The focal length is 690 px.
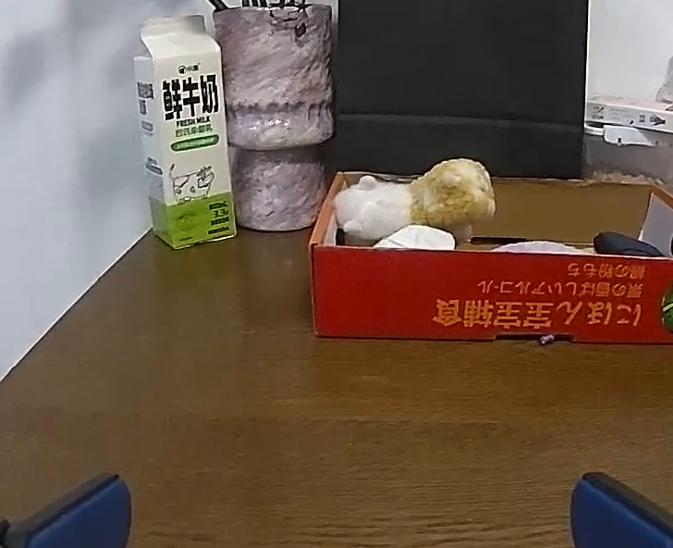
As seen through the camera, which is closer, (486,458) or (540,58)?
(486,458)

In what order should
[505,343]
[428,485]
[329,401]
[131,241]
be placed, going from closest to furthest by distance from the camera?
[428,485], [329,401], [505,343], [131,241]

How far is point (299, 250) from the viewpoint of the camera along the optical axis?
0.693 meters

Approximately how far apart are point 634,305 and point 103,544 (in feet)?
1.444

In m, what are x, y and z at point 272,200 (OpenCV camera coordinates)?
(-0.069, -0.079, 0.738)

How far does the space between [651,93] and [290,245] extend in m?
0.470

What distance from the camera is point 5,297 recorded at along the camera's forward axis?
0.957 m

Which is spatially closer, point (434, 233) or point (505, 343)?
point (505, 343)

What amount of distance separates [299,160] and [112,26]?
0.317 m

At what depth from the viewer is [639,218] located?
673 millimetres

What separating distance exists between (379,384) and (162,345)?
0.171 meters

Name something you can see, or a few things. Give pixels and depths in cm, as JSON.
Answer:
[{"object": "desk", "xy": [402, 433], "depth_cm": 39.5}]

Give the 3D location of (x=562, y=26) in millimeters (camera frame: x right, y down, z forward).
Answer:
(223, -248, 632)

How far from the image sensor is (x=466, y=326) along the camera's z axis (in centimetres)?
49.3

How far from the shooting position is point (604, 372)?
17.73 inches

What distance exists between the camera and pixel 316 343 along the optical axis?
503 mm

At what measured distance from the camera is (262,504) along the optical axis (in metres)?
0.337

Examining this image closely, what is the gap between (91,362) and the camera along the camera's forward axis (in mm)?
484
